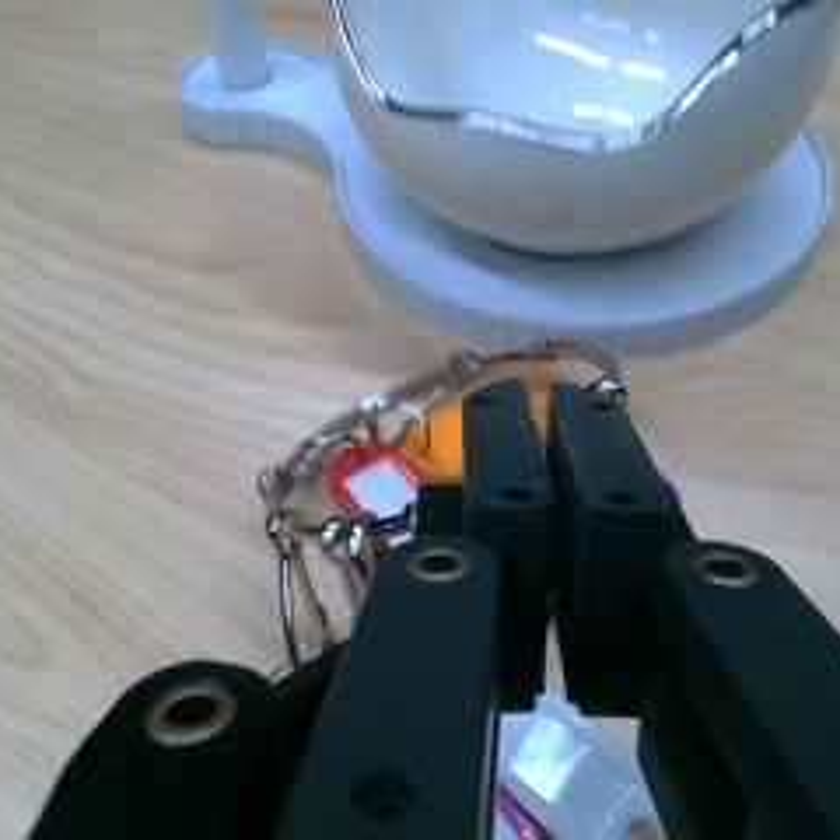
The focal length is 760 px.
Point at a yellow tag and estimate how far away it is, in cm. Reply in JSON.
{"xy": [435, 435], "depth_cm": 20.7}
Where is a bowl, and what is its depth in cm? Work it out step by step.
Pixel: (554, 159)
Opposite edges: (358, 127), (799, 127)
Size in the image = 799 - 358 = 441 px
True size ~ 11.1 cm
Distance from the camera = focal length * true size / size in the image = 760 * 11.1 / 441 = 19.1 cm
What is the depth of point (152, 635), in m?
0.18
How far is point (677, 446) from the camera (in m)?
0.20
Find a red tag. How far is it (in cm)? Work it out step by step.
Pixel: (369, 474)
Opposite edges: (330, 479), (418, 479)
Size in the image = 418 - 330 = 88 px
True size ~ 2.3 cm
Distance from the camera = focal length * true size / size in the image = 760 * 2.3 / 88 = 19.9 cm
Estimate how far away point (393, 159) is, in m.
0.20
